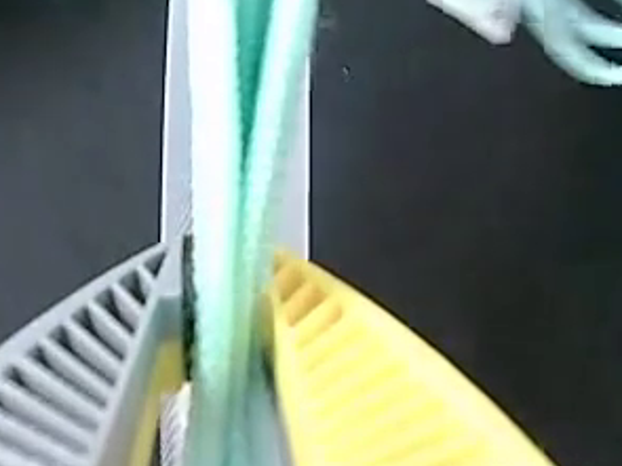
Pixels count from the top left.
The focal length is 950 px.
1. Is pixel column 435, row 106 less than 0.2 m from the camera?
no
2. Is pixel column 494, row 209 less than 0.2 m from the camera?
no
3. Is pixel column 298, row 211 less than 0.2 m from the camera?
no
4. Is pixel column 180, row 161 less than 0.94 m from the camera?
yes
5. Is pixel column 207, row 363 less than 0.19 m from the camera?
yes
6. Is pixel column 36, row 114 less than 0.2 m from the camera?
no
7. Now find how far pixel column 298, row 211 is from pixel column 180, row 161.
0.056 m
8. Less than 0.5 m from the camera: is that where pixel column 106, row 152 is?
yes
